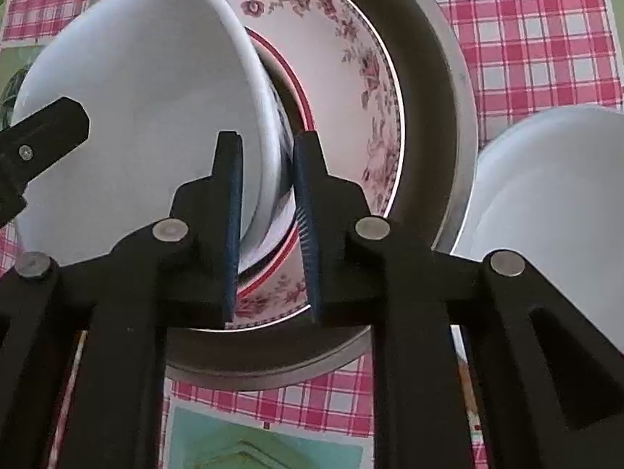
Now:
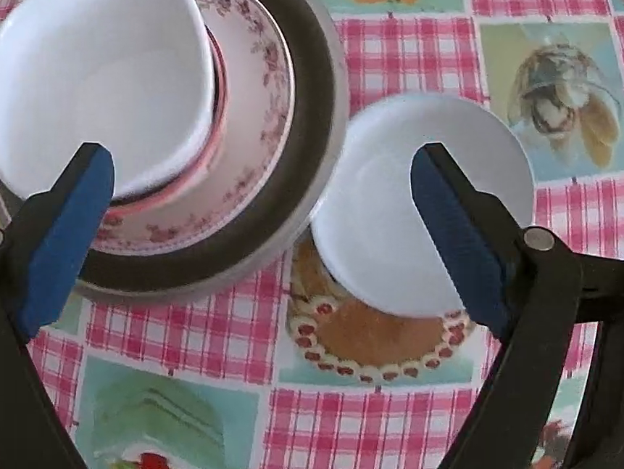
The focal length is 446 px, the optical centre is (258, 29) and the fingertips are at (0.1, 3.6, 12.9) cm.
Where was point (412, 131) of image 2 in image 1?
[551, 153]
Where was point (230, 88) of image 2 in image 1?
[317, 117]
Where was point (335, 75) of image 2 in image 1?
[458, 94]
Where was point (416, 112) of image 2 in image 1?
[552, 133]
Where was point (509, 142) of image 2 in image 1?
out of view
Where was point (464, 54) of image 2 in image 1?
[597, 34]
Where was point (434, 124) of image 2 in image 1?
[574, 144]
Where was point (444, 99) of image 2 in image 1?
[581, 111]
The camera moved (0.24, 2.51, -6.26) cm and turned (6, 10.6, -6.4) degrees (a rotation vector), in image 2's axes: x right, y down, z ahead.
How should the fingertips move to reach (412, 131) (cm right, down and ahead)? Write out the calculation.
In image 1: (551, 153)
Lens distortion: too large to triangulate
Estimated depth ≈ 22.7 cm
Right of the camera ≈ 8.4 cm
Down from the camera ≈ 5.5 cm
From the fingertips = (right, down, depth) - fingertips = (8.4, 5.5, 22.7) - (0.1, 3.6, 12.9) = (8.3, 1.9, 9.8) cm
Is that point where the fingertips would close? no
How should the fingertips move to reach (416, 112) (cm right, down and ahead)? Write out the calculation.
In image 1: (552, 133)
Lens distortion: too large to triangulate
Estimated depth ≈ 22.3 cm
Right of the camera ≈ 8.4 cm
Down from the camera ≈ 4.4 cm
From the fingertips = (right, down, depth) - fingertips = (8.4, 4.4, 22.3) - (0.1, 3.6, 12.9) = (8.3, 0.8, 9.4) cm
Is that point where the fingertips would close? no
